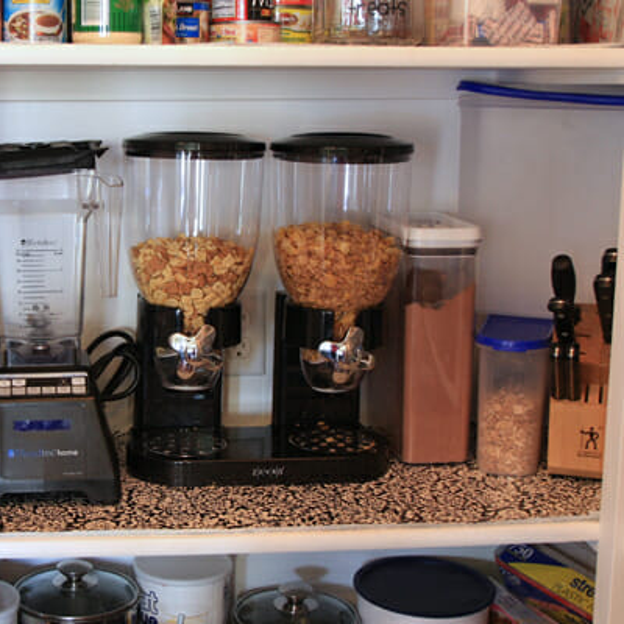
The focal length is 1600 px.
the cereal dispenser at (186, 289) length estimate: 1.3 ft
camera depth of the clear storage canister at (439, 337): 5.9 ft
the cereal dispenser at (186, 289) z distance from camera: 5.7 ft
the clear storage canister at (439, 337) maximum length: 0.9 ft
